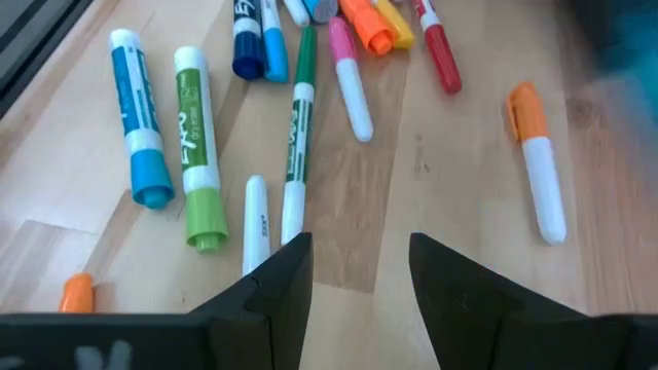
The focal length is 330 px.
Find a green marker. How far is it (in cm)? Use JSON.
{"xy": [204, 207], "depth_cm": 14.7}
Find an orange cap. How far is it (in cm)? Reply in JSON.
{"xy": [76, 303], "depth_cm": 13.8}
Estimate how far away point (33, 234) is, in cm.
16.1
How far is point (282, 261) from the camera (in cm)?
8.2
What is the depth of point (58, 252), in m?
0.16
